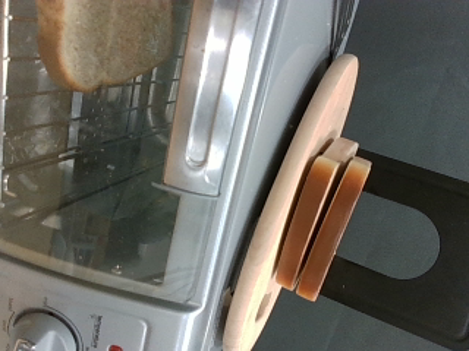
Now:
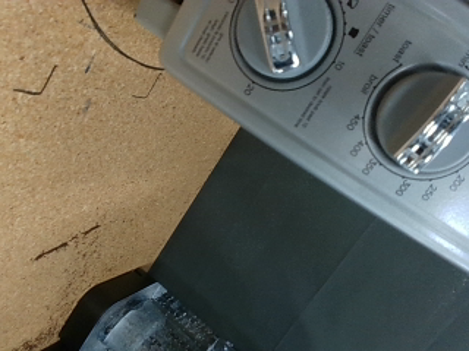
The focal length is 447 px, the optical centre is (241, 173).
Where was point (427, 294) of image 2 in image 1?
[312, 308]
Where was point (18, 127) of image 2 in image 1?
out of view
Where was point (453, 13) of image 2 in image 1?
[24, 279]
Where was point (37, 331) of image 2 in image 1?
out of view
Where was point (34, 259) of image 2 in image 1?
out of view
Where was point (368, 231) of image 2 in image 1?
hidden
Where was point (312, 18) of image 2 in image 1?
out of view
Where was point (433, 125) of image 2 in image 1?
out of view
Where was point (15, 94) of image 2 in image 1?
out of view
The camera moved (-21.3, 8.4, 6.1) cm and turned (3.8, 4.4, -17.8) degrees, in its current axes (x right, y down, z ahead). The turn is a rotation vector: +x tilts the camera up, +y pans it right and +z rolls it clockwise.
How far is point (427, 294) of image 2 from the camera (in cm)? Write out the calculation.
Match in image 1: (312, 308)
Lens distortion: small
With the camera's turn undone = (312, 308) rotated by (-3.8, -4.4, 17.8) degrees = (229, 350)
Shift in x = 229 − 427 = -198 px
Pixels from centre = 229 − 241 = -12 px
Depth = (focal length × move right − pixels from centre × move ahead) ÷ shift = (447 × (-21.3) − (-12) × 6.1) ÷ (-198) = (-9521.1 − (-73.2)) ÷ (-198) = -9447.9 ÷ (-198) = 47.7 cm
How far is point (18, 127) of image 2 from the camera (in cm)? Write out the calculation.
Match in image 1: out of view, so can't triangulate
Depth by eye ≈ 25.2 cm
